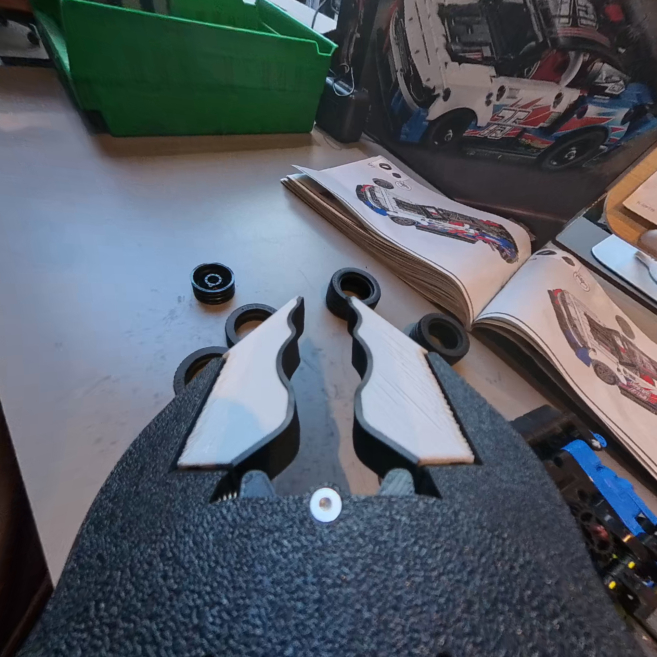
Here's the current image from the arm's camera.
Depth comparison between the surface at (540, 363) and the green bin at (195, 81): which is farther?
It's the green bin at (195, 81).
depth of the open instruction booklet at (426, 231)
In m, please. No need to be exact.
About 0.30 m from the camera.
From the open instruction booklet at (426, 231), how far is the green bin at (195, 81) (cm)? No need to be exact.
Roughly 30 cm in a straight line.
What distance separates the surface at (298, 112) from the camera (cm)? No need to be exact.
Estimated at 39 cm.
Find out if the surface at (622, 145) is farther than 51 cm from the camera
nope
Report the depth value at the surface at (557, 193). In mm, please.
The surface at (557, 193) sits about 315 mm away.
